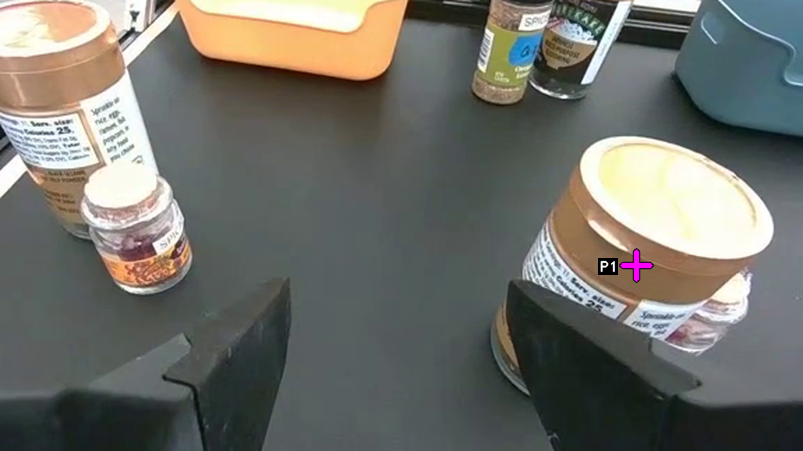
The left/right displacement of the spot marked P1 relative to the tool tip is 7.4 cm right.
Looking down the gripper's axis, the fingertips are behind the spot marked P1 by 2.7 cm.
